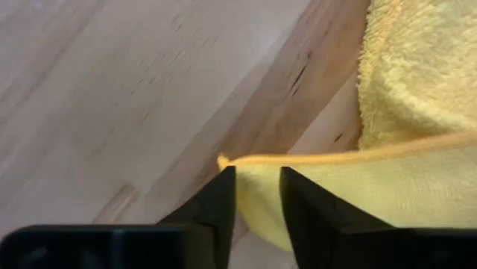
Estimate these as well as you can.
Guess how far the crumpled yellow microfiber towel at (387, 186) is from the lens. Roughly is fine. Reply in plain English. The camera is separated from the crumpled yellow microfiber towel at (387, 186) by 113 mm.
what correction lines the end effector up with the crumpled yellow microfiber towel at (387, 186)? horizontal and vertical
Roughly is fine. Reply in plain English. Lining the jaws up with the crumpled yellow microfiber towel at (387, 186) requires a translation of 60 mm right and 5 mm down.
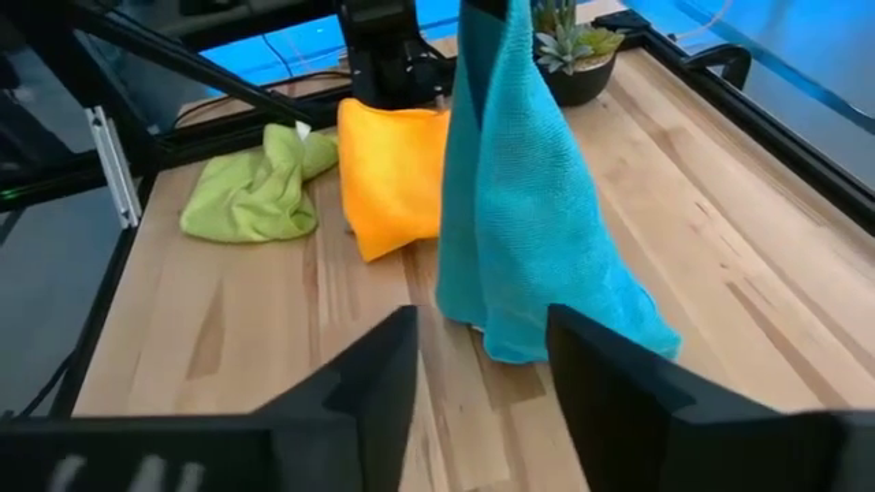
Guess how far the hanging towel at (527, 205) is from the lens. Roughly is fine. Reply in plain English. The camera is separated from the hanging towel at (527, 205) by 219 mm.
